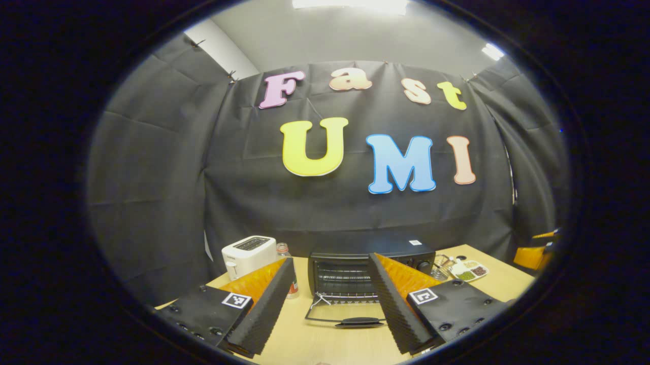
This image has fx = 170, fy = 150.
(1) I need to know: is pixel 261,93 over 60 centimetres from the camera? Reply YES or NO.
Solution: YES
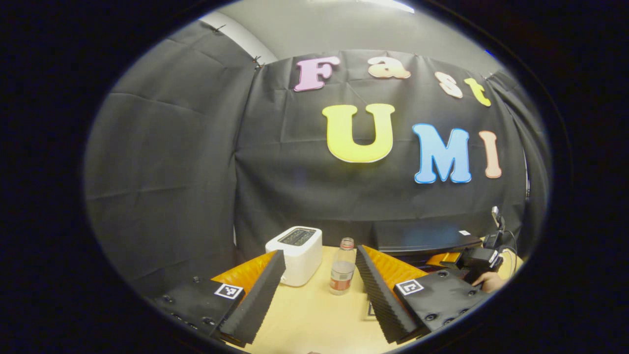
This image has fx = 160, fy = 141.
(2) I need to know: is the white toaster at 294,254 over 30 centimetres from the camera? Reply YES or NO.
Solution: YES
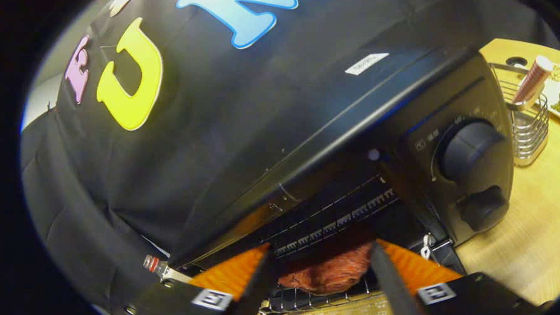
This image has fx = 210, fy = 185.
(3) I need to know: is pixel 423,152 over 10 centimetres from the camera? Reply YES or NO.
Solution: NO
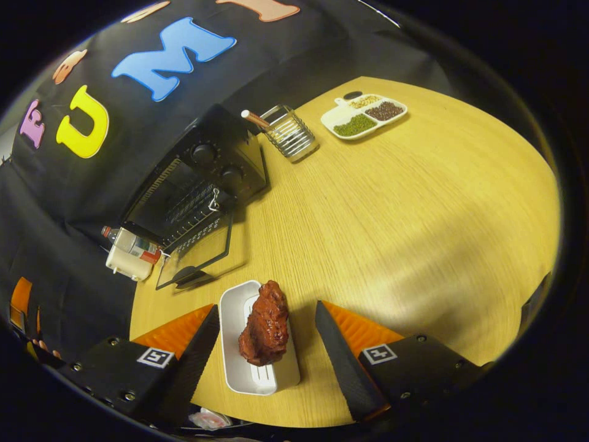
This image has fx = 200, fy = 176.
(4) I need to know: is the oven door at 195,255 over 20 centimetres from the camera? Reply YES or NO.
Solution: YES
